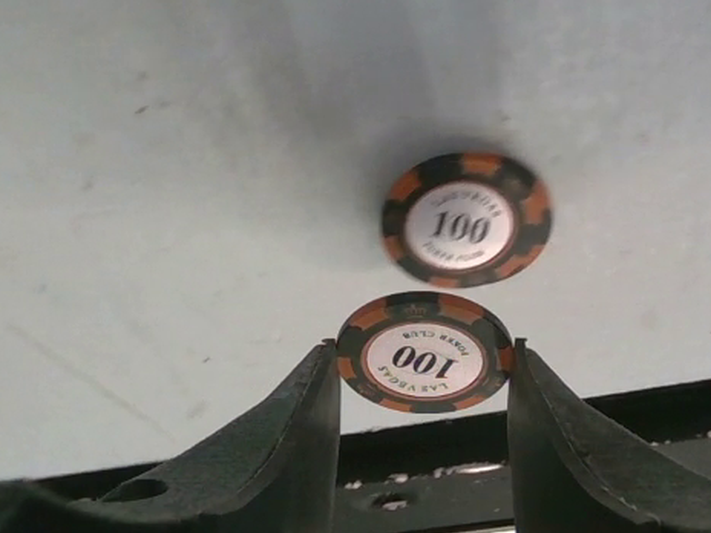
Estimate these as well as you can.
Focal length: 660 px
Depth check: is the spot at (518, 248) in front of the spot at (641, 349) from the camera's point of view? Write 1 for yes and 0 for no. 1
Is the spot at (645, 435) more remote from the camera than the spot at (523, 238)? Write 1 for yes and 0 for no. 1
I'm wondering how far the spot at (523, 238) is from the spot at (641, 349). 6.6 cm
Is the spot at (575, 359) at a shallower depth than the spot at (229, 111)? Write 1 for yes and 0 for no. 0
